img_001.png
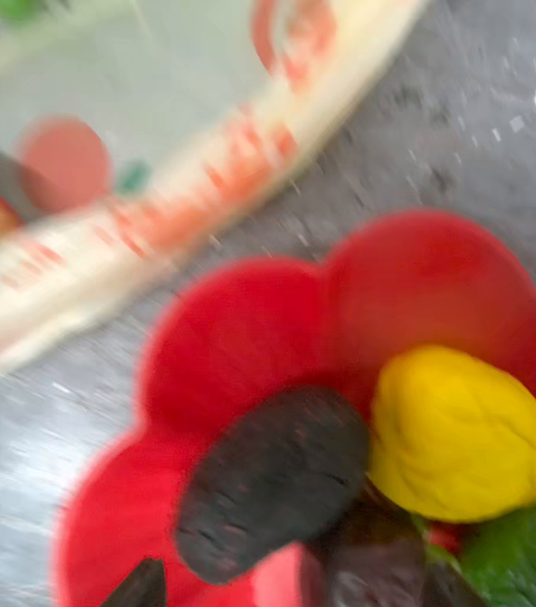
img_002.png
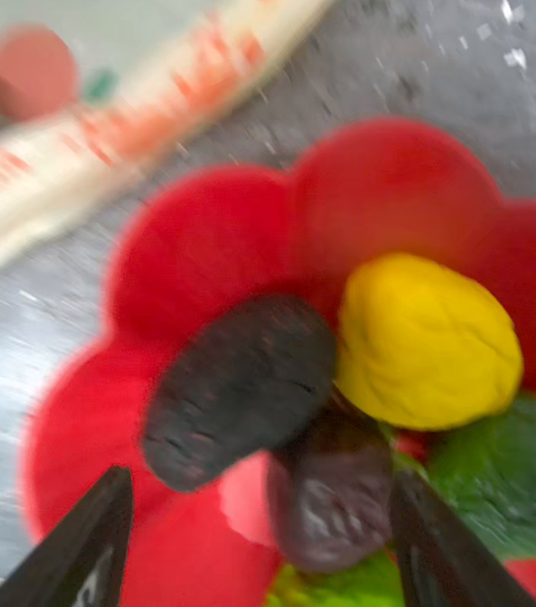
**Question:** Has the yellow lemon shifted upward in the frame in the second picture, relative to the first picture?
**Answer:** yes

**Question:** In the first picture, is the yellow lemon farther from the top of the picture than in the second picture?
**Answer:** yes

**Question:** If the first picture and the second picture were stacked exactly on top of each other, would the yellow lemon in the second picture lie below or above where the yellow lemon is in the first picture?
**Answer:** above

